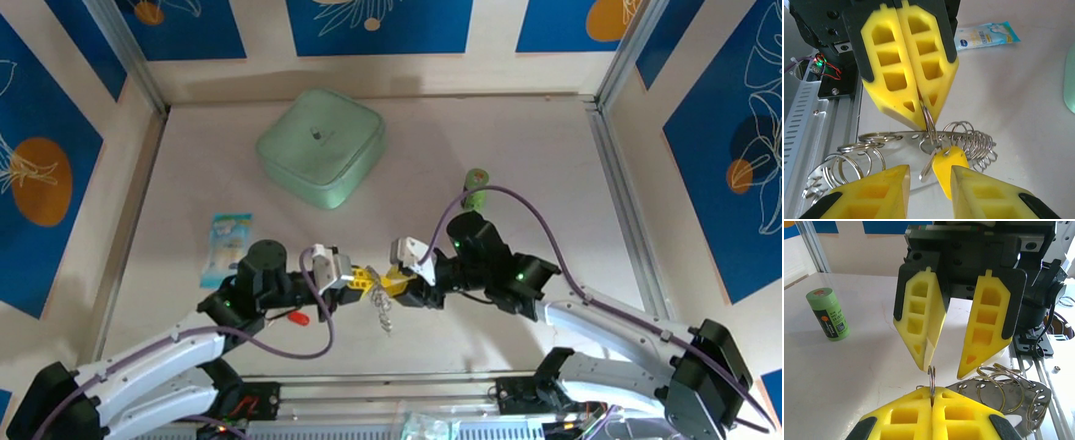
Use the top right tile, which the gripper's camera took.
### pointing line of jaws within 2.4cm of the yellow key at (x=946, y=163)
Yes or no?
yes

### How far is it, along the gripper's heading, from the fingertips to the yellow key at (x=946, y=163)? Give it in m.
0.013m ahead.

